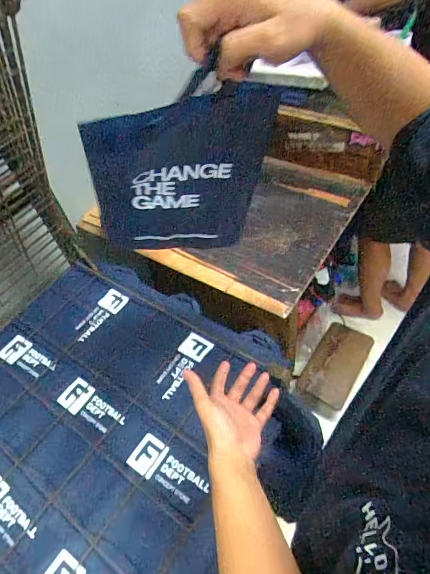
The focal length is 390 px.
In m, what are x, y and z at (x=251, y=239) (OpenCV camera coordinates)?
(0.098, -0.128, 1.036)

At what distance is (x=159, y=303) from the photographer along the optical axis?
914 mm

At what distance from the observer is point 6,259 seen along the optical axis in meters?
0.861

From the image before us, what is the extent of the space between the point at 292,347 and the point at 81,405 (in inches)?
40.54

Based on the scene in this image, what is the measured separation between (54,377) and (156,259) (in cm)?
37.7

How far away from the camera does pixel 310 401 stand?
4.695ft

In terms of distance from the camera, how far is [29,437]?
0.741 meters

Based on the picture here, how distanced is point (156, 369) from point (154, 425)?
112 mm

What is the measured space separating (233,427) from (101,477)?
0.347 m

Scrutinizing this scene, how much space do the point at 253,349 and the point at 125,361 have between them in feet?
0.884

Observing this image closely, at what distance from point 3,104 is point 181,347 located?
1.745 feet

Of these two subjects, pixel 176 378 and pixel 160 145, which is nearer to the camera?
pixel 160 145

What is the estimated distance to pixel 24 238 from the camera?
865 millimetres

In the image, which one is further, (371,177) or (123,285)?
(371,177)

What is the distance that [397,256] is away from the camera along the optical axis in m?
1.683

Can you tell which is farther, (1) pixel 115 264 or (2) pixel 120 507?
(1) pixel 115 264

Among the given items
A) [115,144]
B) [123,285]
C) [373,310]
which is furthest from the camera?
[373,310]

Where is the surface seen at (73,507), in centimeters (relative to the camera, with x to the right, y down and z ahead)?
(-24.1, 37.5, 65.6)

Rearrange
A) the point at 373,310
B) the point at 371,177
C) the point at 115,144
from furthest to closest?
the point at 373,310
the point at 371,177
the point at 115,144

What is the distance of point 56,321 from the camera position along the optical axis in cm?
90.9

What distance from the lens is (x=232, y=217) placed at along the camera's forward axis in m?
0.710

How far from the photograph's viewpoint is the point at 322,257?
97.3 cm

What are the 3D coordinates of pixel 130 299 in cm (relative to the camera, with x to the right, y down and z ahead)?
(-20.5, 3.1, 93.0)
